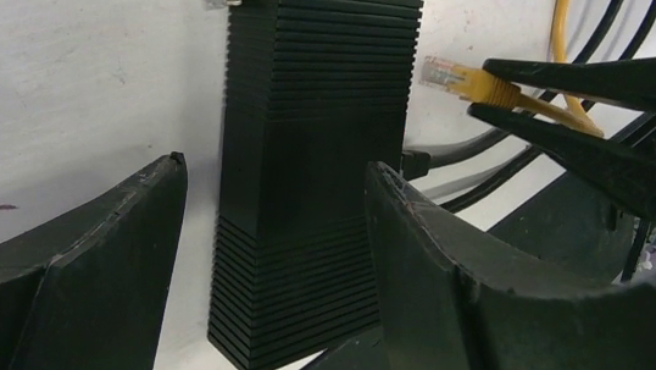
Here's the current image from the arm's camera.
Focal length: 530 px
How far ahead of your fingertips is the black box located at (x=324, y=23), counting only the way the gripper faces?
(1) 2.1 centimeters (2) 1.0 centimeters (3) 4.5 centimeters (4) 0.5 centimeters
3
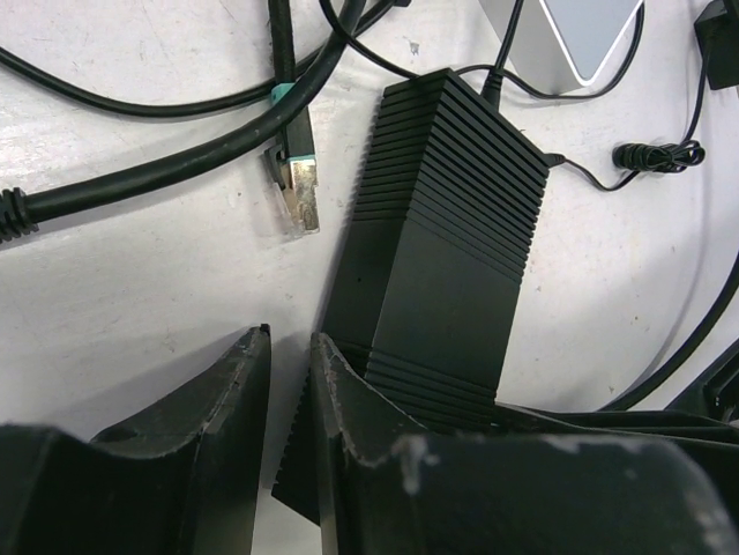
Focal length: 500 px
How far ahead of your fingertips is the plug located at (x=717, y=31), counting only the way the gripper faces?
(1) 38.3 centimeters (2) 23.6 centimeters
2
